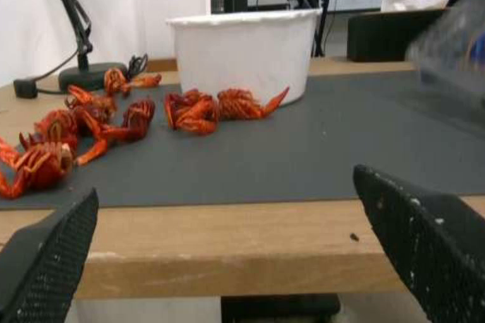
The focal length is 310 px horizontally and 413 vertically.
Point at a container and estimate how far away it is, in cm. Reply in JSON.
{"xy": [256, 52], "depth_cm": 36.9}
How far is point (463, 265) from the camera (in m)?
0.070
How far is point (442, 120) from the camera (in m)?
0.337
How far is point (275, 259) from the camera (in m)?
0.177
